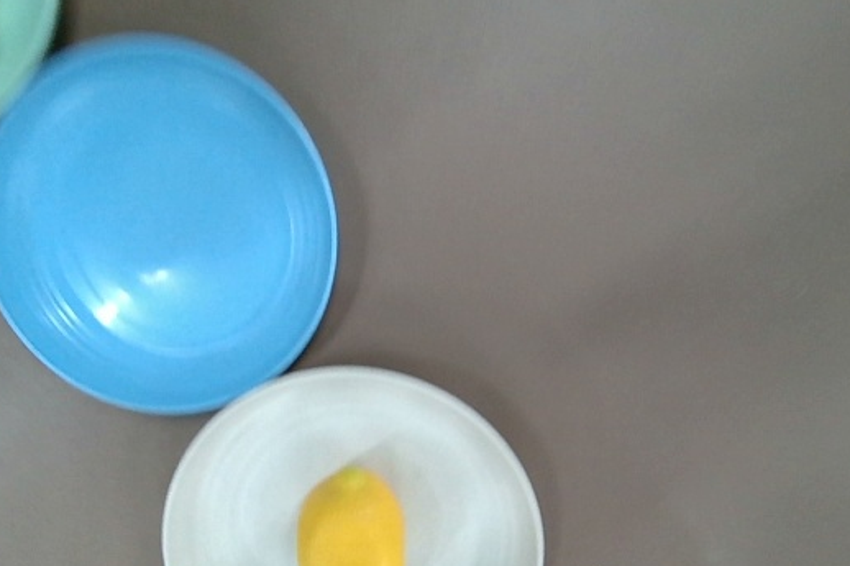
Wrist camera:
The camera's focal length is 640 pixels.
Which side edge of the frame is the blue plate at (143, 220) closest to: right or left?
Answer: Left.
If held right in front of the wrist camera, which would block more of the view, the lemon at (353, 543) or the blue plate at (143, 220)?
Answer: The blue plate.
